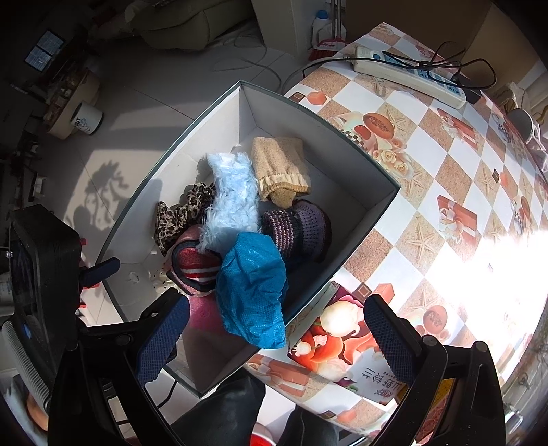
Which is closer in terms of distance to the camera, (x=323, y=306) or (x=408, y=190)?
(x=323, y=306)

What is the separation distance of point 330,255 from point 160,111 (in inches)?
52.88

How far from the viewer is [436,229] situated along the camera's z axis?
0.772 feet

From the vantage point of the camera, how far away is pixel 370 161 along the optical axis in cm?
16.4

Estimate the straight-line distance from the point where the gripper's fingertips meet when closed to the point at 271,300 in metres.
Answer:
0.012

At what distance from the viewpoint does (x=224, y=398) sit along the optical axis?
31.4 centimetres

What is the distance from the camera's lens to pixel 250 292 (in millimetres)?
138

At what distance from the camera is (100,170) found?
3.477 feet

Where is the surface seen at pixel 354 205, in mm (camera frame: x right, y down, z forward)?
(99, -36, 252)

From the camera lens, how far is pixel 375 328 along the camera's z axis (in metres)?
0.088

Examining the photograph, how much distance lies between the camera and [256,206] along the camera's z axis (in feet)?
0.736

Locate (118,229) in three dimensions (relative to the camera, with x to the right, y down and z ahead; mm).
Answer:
(-185, -6, 198)

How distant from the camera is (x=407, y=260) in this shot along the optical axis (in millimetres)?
240

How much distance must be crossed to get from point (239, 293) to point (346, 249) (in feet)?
0.347

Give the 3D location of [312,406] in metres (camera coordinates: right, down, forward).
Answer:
(0.054, 0.253, 0.232)

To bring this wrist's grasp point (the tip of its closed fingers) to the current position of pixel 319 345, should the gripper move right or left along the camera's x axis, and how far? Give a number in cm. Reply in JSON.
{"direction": "right", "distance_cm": 4.1}

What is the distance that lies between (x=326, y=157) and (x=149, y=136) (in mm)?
1221

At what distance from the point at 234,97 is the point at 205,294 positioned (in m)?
0.223

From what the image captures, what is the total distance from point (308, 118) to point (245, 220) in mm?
118

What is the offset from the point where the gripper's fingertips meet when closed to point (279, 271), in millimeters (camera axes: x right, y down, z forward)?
(1, -10, 21)

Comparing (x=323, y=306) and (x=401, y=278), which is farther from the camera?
(x=401, y=278)

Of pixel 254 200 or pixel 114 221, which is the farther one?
pixel 114 221

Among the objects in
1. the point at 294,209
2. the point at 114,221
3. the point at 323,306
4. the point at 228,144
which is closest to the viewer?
the point at 323,306

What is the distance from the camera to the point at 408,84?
0.801 ft

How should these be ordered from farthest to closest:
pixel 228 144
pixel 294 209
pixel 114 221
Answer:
1. pixel 114 221
2. pixel 228 144
3. pixel 294 209

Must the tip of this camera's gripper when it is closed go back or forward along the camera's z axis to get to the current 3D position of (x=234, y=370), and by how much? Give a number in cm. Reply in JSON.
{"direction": "forward", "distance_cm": 2.8}

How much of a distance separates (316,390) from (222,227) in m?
0.253
